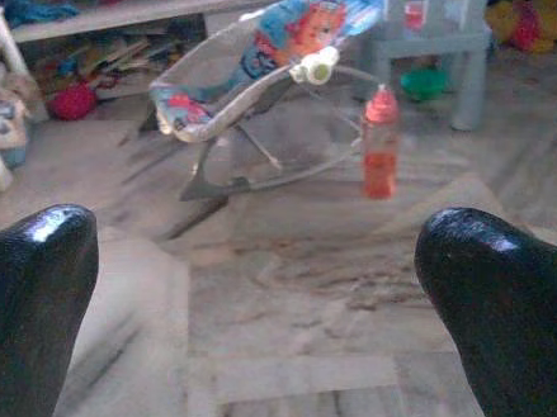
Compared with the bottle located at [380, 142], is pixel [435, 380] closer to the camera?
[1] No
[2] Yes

[2] Yes

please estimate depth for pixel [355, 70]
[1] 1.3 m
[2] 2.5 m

[1] 1.3 m

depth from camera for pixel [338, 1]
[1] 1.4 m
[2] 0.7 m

[1] 1.4 m

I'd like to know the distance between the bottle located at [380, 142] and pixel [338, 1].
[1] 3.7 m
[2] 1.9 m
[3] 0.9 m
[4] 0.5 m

[4] 0.5 m

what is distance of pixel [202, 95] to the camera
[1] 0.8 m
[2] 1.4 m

[2] 1.4 m

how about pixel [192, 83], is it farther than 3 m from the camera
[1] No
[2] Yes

[1] No

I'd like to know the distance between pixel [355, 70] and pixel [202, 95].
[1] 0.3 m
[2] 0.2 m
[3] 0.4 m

[3] 0.4 m

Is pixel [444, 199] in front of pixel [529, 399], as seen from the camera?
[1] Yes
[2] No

[2] No

